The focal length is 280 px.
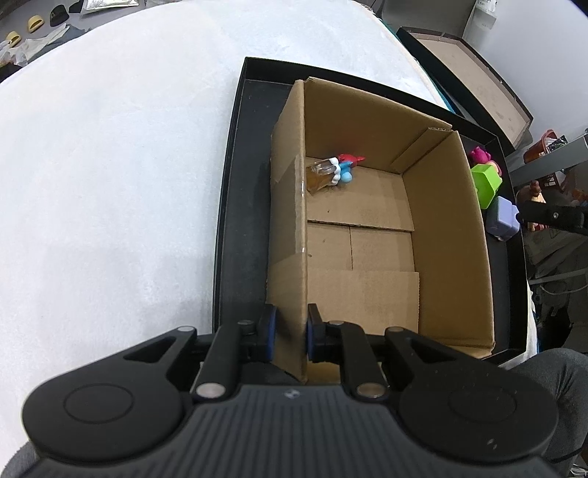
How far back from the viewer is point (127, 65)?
0.819 feet

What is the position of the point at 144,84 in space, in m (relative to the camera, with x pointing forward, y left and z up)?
(0.250, 0.173, 0.189)

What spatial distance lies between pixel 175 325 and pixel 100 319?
0.234ft

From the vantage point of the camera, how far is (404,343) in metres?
0.079

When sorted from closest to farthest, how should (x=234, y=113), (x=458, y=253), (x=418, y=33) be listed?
(x=458, y=253) → (x=234, y=113) → (x=418, y=33)

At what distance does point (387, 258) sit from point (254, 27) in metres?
0.375

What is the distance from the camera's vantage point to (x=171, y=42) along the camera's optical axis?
27.2cm

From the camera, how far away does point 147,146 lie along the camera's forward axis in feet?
0.777

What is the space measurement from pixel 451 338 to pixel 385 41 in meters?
0.479

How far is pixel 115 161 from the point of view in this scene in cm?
22.5

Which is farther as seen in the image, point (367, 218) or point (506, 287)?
point (506, 287)

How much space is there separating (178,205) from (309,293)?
141 mm

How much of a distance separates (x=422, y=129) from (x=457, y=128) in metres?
0.204

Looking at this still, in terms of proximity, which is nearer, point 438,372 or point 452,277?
point 438,372

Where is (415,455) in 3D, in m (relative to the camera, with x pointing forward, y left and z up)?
(0.036, -0.024, -0.040)

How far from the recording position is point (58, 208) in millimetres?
199

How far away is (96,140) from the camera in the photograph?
223 mm

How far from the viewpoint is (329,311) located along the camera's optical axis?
22.9 cm

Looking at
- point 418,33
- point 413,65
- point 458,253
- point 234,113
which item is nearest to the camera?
point 458,253

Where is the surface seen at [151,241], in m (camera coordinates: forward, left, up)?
(0.219, 0.121, 0.003)

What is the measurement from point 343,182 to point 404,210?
0.254 feet

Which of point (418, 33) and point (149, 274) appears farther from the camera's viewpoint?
point (418, 33)

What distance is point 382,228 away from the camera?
10.26 inches
